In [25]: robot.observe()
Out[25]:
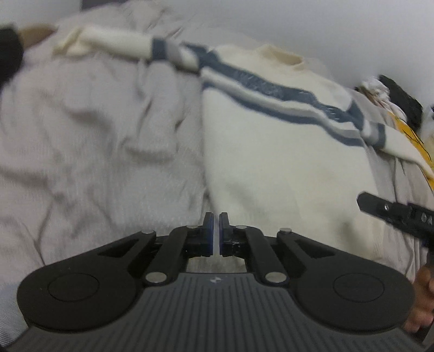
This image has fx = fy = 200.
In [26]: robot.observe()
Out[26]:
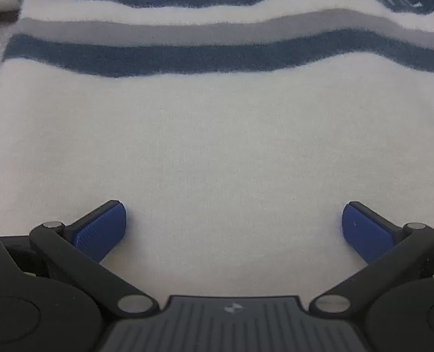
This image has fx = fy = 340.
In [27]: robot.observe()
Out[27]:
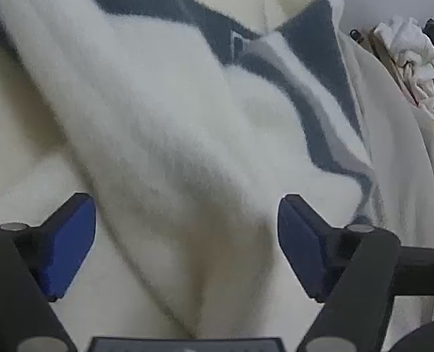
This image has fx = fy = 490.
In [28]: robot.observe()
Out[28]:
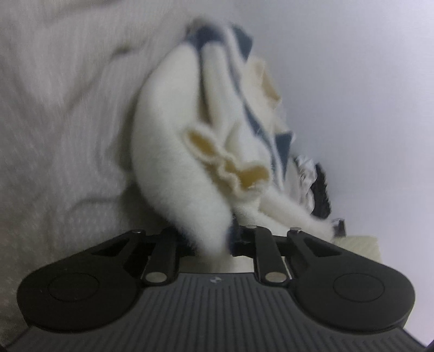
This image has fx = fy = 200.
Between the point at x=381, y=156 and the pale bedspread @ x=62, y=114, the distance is 62.2 in.
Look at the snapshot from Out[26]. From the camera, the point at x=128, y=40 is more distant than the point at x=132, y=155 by 2.1 in.
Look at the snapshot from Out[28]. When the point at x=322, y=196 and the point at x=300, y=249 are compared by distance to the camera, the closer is the point at x=300, y=249.
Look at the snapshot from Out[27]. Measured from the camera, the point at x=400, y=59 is 41.9 in away.
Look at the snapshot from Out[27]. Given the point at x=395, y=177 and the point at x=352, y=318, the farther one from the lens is the point at x=395, y=177.
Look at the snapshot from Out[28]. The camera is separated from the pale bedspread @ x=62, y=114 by 3.4 in.
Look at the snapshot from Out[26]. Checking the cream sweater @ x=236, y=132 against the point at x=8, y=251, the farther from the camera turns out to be the cream sweater @ x=236, y=132.
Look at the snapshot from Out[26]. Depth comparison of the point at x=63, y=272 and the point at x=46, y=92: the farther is the point at x=46, y=92.
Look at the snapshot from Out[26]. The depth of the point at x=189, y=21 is 9.3 in.
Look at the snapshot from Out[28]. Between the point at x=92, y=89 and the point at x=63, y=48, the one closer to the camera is the point at x=63, y=48.
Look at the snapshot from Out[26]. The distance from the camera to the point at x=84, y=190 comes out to 6.1 in.
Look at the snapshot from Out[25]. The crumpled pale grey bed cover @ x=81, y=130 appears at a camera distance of 10.3 in.
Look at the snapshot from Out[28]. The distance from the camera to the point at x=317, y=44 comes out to 36.1 in.
